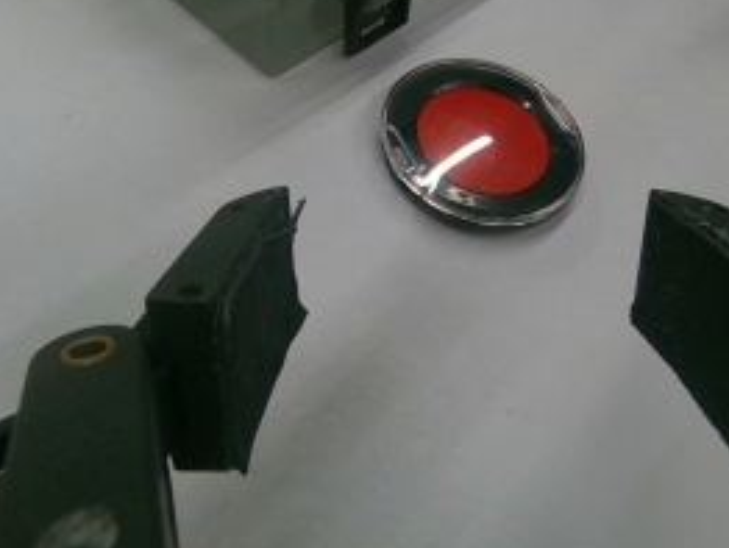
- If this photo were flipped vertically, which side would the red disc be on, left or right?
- right
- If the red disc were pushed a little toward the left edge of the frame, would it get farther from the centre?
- no
